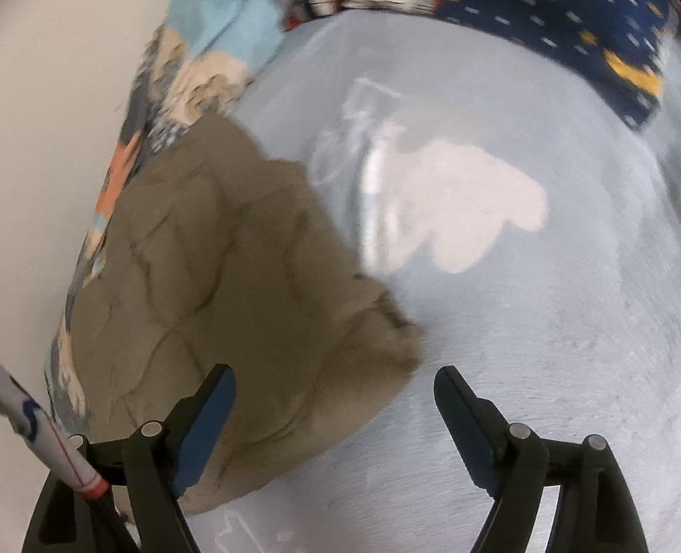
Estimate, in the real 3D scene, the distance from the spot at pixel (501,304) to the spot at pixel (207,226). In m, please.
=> 0.189
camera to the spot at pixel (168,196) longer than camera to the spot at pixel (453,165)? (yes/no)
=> yes
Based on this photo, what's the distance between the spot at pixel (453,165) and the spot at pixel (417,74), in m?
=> 0.121
